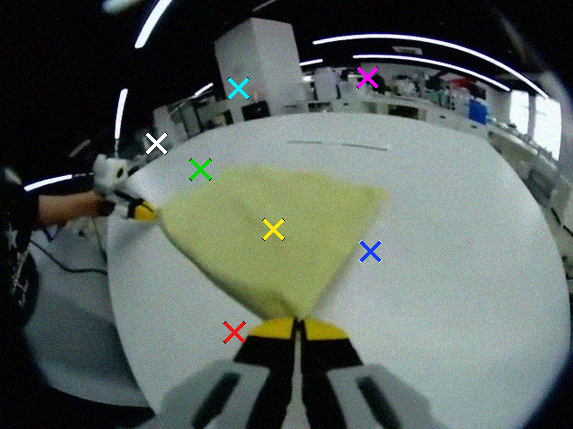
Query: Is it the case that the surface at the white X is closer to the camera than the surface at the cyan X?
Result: nope
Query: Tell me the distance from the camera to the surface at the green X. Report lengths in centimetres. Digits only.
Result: 49.8
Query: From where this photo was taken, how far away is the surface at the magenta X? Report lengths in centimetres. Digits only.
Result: 404.8
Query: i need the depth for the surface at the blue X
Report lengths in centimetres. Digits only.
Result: 17.2
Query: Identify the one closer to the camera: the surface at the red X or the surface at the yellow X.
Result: surface at the red X
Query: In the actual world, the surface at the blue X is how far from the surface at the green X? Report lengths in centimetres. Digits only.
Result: 52.6
